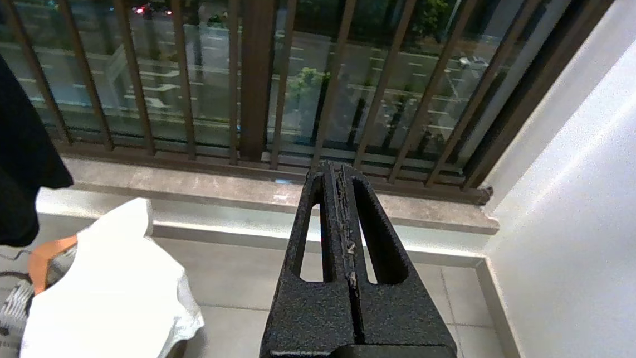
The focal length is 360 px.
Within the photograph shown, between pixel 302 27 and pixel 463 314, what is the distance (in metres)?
1.095

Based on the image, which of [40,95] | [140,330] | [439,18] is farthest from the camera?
[40,95]

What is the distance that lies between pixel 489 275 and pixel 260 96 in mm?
1041

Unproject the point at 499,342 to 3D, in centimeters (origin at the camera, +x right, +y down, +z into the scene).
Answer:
(62.3, 56.0, 124.0)

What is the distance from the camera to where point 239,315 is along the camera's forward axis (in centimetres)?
115.1

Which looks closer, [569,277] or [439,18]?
[439,18]

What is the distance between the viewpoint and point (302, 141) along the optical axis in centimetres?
114.6

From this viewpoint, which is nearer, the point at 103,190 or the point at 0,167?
the point at 0,167

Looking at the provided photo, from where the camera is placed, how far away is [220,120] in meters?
1.098

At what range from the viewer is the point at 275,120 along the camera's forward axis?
3.431 feet

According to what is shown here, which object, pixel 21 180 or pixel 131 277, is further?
pixel 131 277

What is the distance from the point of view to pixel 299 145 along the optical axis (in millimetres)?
1160

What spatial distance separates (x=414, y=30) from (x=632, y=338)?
865 millimetres

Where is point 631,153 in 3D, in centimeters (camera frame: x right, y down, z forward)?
(75.4, -6.2, 88.4)

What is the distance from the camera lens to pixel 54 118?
39.99 inches

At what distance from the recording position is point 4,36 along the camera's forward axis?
0.879 metres

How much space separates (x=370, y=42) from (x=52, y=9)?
76.2 centimetres

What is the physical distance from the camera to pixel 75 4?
82.4cm

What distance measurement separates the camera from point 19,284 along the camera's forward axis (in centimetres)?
77.8

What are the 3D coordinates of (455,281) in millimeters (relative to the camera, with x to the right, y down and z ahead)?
(520, 387, 1372)

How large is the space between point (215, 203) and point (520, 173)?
940 millimetres

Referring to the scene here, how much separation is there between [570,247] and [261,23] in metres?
1.024

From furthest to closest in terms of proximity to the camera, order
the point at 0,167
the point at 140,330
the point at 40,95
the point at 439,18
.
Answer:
the point at 40,95, the point at 439,18, the point at 140,330, the point at 0,167
